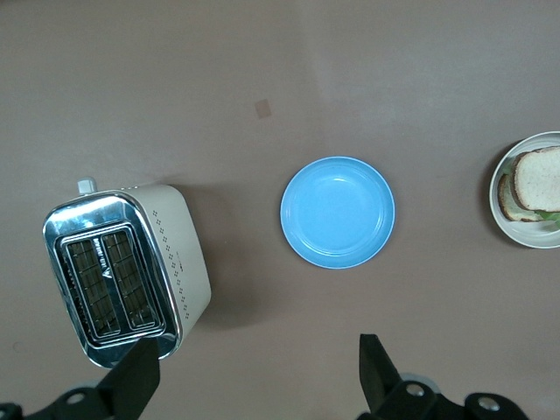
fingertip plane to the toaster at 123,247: 12.0in
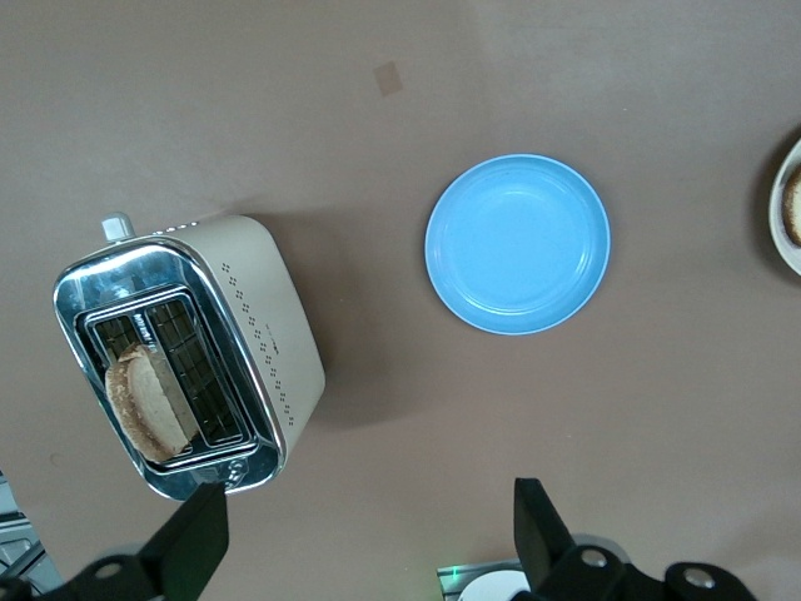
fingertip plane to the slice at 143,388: 9.3in
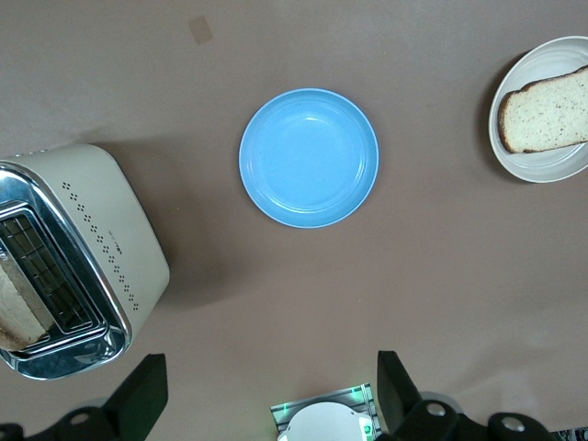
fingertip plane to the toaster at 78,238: 8.1in
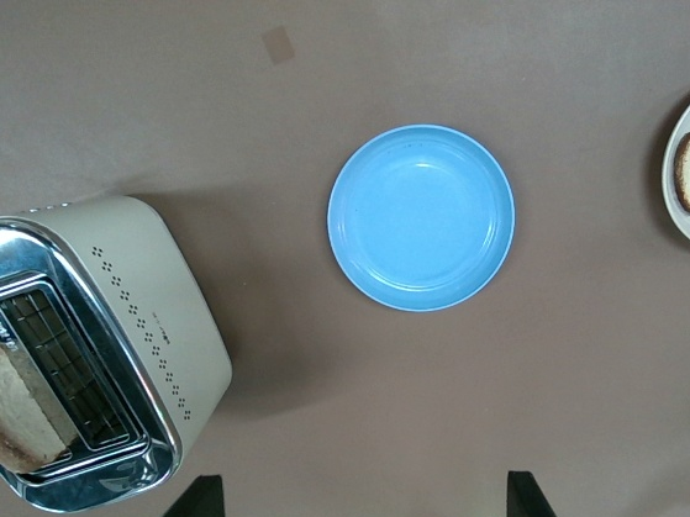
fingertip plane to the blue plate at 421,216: 14.5in
